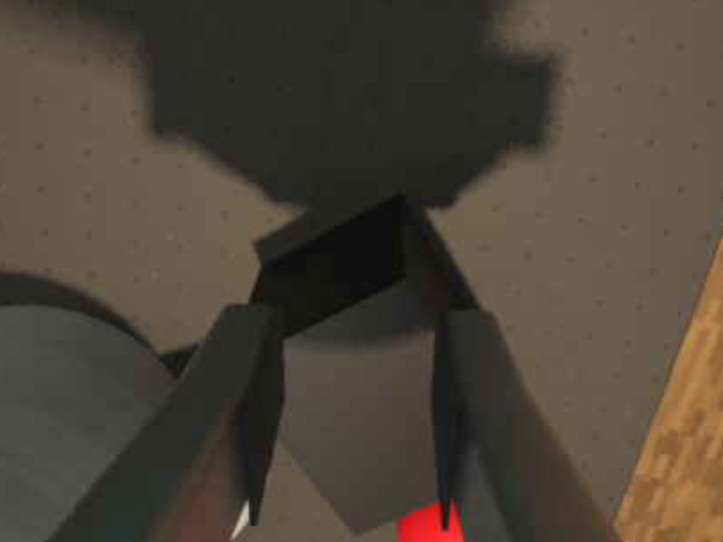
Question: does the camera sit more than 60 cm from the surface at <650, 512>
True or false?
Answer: True.

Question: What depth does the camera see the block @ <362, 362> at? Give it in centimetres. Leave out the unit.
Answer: 15

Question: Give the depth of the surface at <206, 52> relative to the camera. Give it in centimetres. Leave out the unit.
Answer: 18

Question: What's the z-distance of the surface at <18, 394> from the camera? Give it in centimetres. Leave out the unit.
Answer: 18

